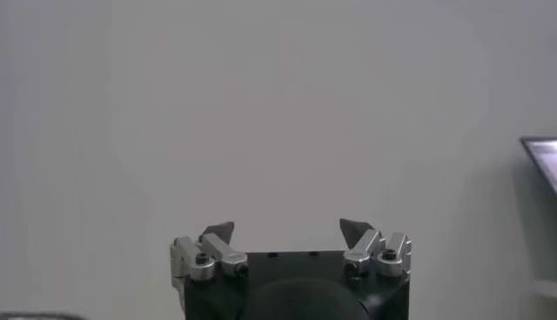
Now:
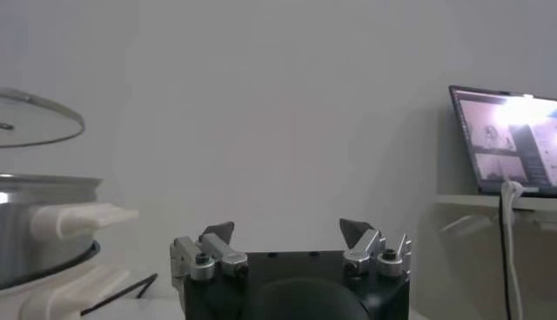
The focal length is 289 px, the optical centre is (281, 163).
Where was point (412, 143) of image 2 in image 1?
[485, 212]
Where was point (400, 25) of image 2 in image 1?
[444, 78]
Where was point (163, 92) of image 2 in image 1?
[187, 181]
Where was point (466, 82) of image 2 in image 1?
[539, 130]
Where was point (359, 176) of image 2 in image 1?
[424, 260]
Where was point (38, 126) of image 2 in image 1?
[57, 231]
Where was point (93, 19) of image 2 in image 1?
[118, 113]
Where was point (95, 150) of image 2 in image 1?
[114, 253]
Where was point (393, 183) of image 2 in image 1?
[472, 266]
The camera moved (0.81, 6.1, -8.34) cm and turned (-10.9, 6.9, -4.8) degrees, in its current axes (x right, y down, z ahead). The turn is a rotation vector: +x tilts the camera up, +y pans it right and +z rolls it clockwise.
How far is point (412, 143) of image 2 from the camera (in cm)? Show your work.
In image 1: (485, 212)
Lens distortion: small
Corrected for the turn = (485, 212) rotated by (10.9, -6.9, 4.8) degrees = (432, 169)
Shift in y = 169 - 143 = 26 px
Pixels from centre = 169 - 163 = 6 px
Depth = (focal length × move down - pixels from centre × move ahead) / shift = (289 × 6.1 - 6 × (-8.34)) / 26 = (1762.9 - (-50.04)) / 26 = 1812.94 / 26 = 69.7 cm
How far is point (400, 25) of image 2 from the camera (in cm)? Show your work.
In image 1: (444, 78)
Lens distortion: small
Corrected for the turn = (444, 78) rotated by (10.9, -6.9, 4.8) degrees = (419, 35)
Shift in x = 419 - 400 = 19 px
Pixels from centre = 419 - 281 = 138 px
Depth = (focal length × move right - pixels from centre × move ahead) / shift = (289 × 0.81 - 138 × (-8.34)) / 19 = (234.09 - (-1150.92)) / 19 = 1385.01 / 19 = 72.9 cm
